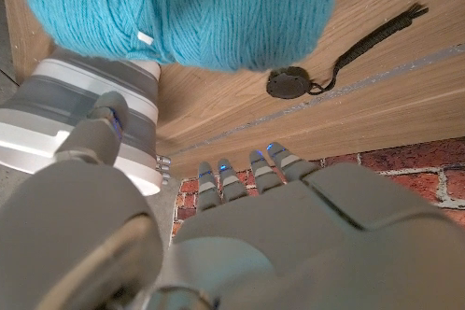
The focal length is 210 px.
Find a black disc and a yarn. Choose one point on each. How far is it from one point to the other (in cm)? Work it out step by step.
Black disc: pixel (289, 84), depth ≈ 32.9 cm
Yarn: pixel (186, 11), depth ≈ 18.0 cm
Difference across the image ≈ 14.9 cm
Depth difference = 32.9 − 18.0 = 14.9 cm
Total distance = √(difference across the image² + depth difference²) = √(14.9² + 14.9²) = 21.1 cm
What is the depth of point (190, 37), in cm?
19.2
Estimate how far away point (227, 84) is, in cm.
38.6
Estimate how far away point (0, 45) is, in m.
0.81
